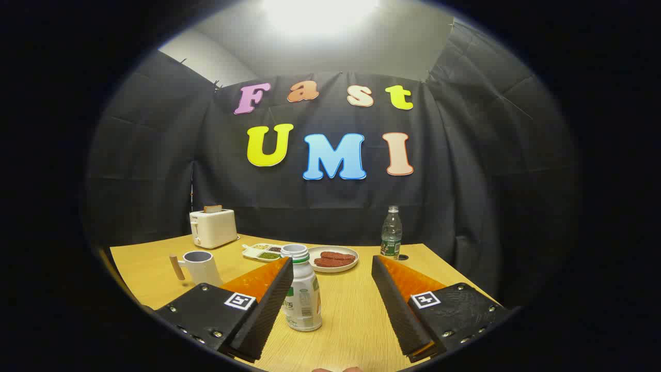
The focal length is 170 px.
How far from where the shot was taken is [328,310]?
0.885 feet

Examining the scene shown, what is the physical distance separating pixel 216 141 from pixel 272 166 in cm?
61.8

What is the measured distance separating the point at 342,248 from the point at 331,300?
0.309m

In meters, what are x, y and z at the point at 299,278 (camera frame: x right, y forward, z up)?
(-0.042, 0.177, -0.118)

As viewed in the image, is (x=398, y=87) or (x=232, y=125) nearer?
(x=398, y=87)

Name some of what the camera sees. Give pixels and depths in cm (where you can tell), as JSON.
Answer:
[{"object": "clear water bottle", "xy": [391, 233]}, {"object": "white toaster", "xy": [212, 228], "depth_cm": 56.4}, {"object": "wooden table", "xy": [356, 315], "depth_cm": 24.5}, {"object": "white plate", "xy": [333, 266], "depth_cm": 47.3}, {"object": "cup", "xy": [201, 267], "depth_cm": 23.5}, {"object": "small divided dish", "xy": [262, 251], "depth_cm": 56.6}]

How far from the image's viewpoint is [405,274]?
10.1cm

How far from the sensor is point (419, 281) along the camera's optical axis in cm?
8.7

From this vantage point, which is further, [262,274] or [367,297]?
[367,297]

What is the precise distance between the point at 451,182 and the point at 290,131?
3.264ft

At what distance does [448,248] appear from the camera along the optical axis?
71.9 centimetres

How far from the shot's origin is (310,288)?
0.589 feet

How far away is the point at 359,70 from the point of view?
0.936 metres

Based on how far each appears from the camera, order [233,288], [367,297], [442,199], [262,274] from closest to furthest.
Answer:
[233,288], [262,274], [367,297], [442,199]

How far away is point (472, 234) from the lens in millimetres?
619

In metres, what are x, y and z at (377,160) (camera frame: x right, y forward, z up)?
(0.230, 0.875, 0.196)

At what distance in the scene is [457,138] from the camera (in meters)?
0.741

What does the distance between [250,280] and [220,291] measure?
0.097 feet
